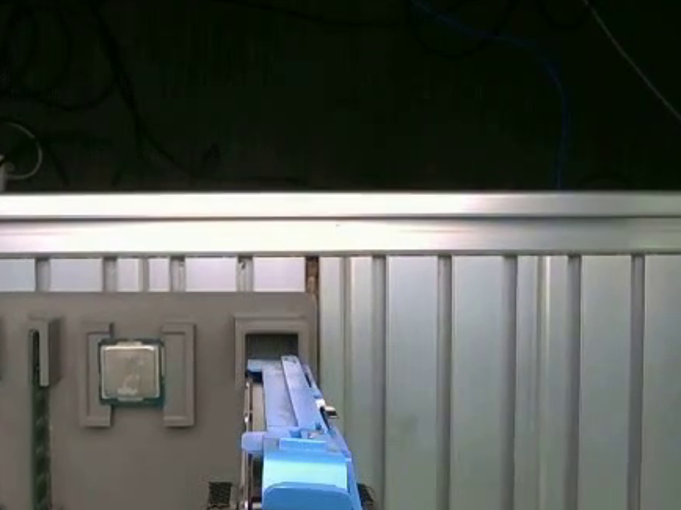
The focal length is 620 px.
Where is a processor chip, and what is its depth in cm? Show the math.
Pixel: (129, 363)
Edge pixels: (131, 341), (131, 404)
Size in pixels = 404 − 341 = 63 px
True size ≈ 3.6 cm
Depth = focal length × true size ÷ size in pixels = 620 × 3.6 ÷ 63 = 35.4 cm
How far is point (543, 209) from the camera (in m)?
0.372
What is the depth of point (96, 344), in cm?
35.1
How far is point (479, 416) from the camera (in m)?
0.377
